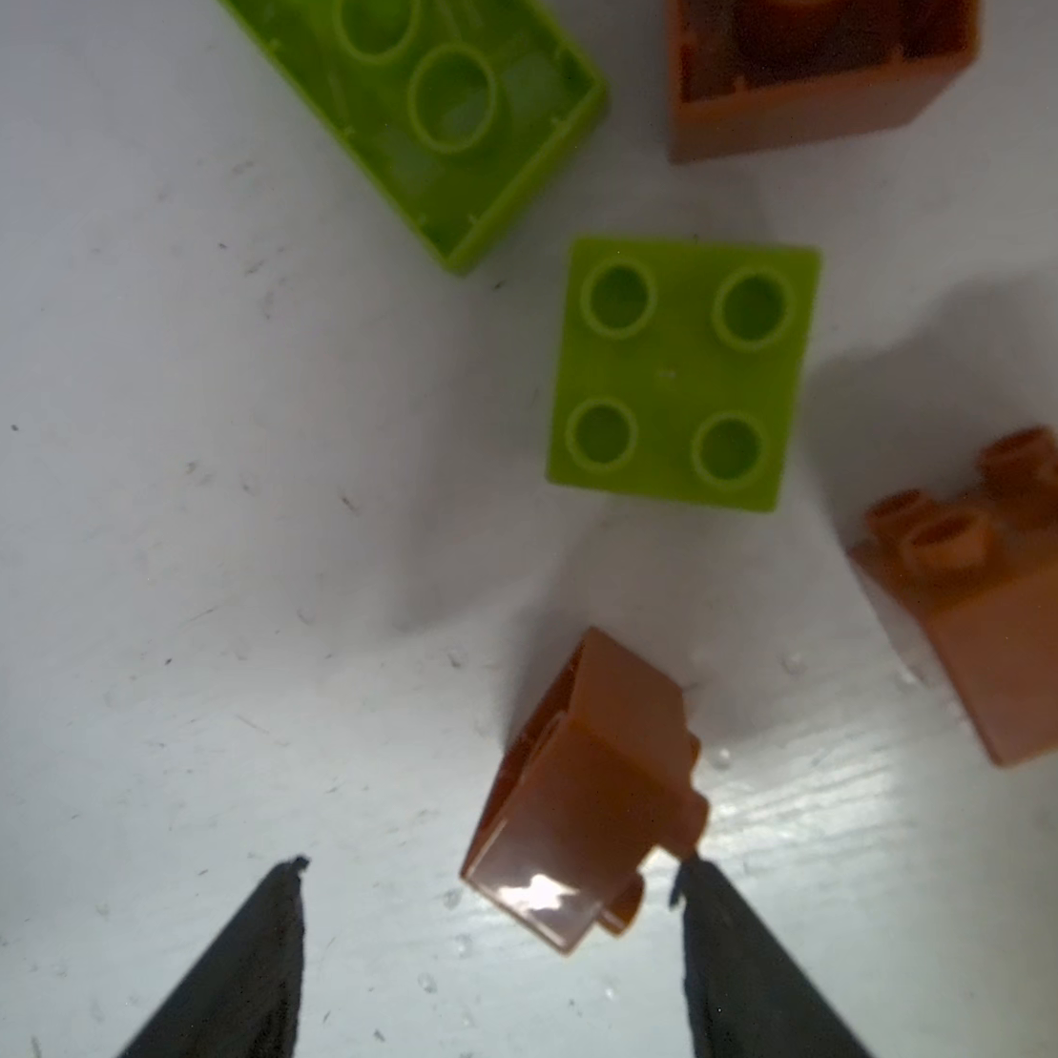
1. The green square located at (686,320) less wide than 0.02 meters?
nope
2. i need the depth for the small brown lego located at (591,797)
Close to 0.088 meters.
3. Depth estimate for the green square located at (686,320), please.
That's 0.083 meters.
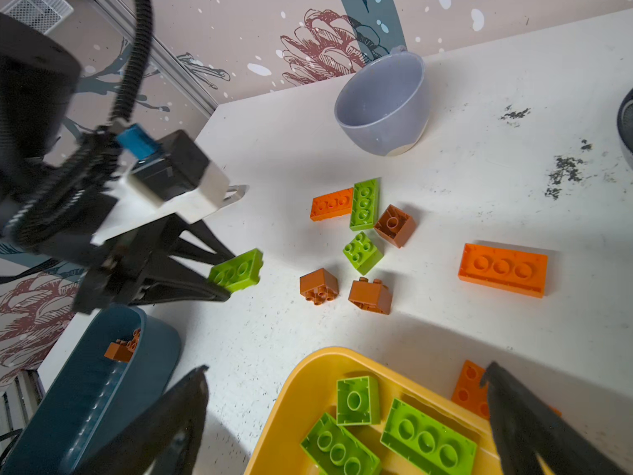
4. The small brown lego located at (369,295) less wide than 0.06 meters?
yep
5. i need the depth for the brown block located at (395,227)
Close to 0.299 meters.
6. Depth estimate for the small brown lego located at (369,295), please.
That's 0.264 meters.
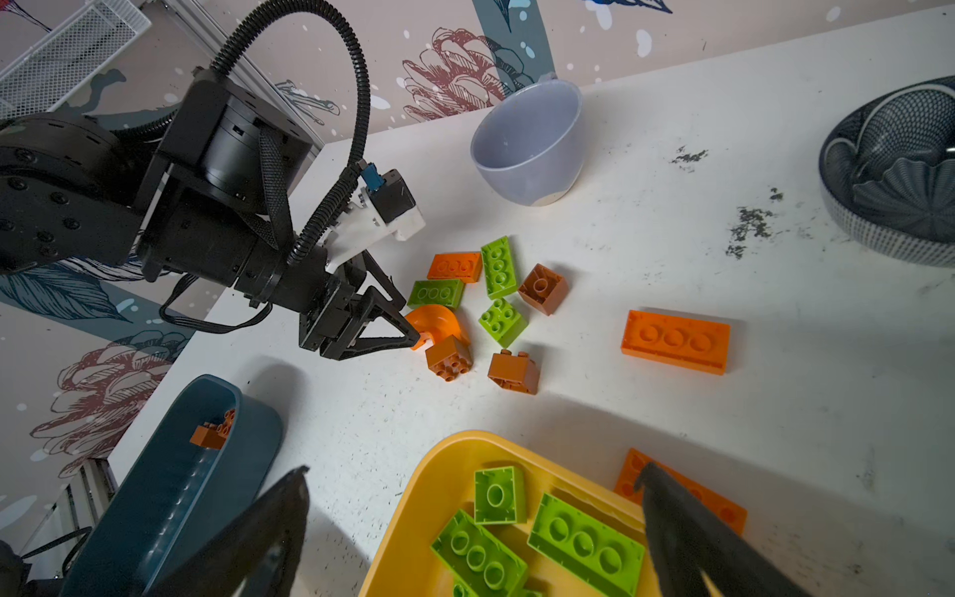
7. i need the depth for the green brick located at (598,554)
Close to 0.199 meters.
8. Depth estimate for the green square located at (499,483), please.
That's 0.234 meters.
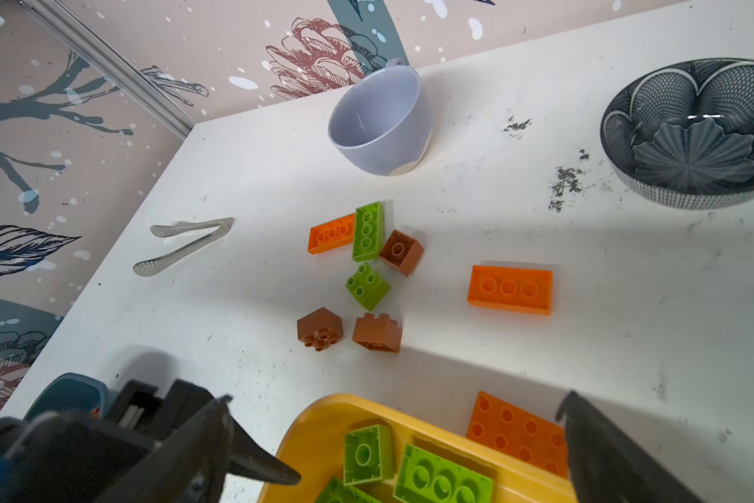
9. i need the depth for the grey-lavender cup located at (392,104)
Close to 0.421 meters.
10. Depth estimate for the small brown lego located at (378,332), please.
That's 0.282 meters.
